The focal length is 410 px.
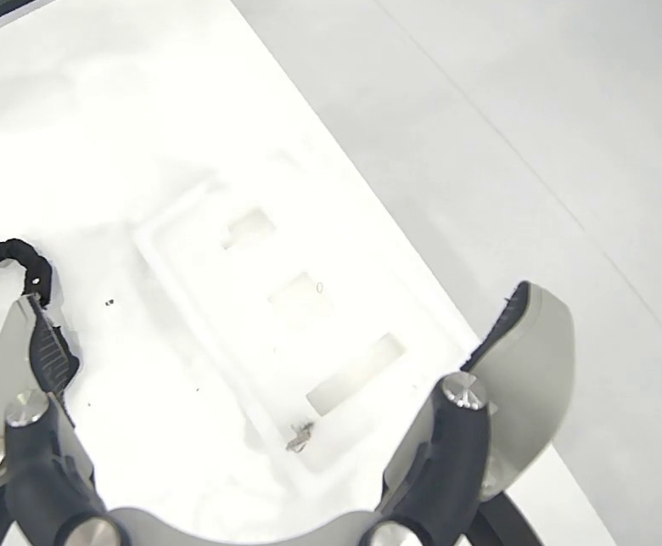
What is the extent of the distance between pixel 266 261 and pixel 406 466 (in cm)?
33.0

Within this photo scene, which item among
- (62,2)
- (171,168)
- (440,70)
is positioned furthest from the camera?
(440,70)

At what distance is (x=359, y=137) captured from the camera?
3.882ft

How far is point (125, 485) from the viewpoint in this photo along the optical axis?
353 millimetres

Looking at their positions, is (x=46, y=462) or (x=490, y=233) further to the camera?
(x=490, y=233)

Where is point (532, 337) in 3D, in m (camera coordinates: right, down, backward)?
(0.043, 0.013, -0.093)

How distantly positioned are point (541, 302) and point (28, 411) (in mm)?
115

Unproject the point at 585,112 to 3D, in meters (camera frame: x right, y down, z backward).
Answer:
(0.732, -0.468, -1.256)

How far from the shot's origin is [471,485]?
0.07 metres

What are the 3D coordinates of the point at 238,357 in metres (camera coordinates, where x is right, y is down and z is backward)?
(-0.086, 0.075, -0.362)

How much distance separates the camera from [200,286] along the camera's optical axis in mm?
379

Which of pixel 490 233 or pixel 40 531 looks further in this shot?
pixel 490 233

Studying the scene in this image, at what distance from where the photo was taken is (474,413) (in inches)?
3.23

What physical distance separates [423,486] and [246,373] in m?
0.31

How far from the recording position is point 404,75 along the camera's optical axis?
1.26 metres

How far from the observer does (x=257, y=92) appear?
474 mm

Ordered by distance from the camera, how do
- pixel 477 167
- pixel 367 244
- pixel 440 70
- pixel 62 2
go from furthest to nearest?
pixel 440 70 → pixel 477 167 → pixel 62 2 → pixel 367 244

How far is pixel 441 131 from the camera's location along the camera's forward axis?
1205 mm

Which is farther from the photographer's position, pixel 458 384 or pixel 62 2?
pixel 62 2

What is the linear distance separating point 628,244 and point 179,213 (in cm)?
117.8

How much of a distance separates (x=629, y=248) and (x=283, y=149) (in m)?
1.08

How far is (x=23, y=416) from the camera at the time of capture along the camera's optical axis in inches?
2.91

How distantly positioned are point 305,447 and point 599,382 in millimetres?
941
